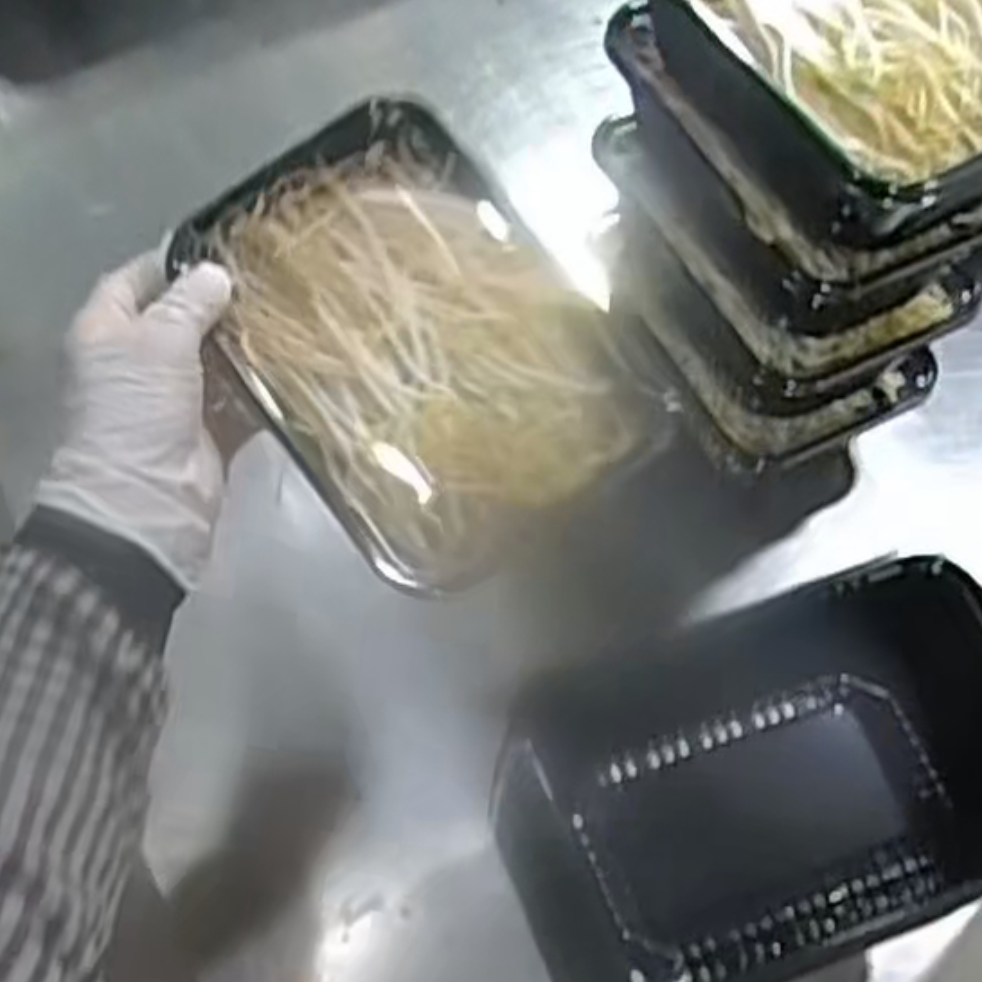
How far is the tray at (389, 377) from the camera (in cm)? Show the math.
Edges: (266, 162), (552, 523)
Physical span ≈ 17.5 cm
Span in pixels = √((552 − 266)² + (523 − 162)²) = 461 px
Focal length ≈ 1320 px
Depth = focal length × physical span ÷ span in pixels = 1320 × 17.5 ÷ 461 = 50.1 cm
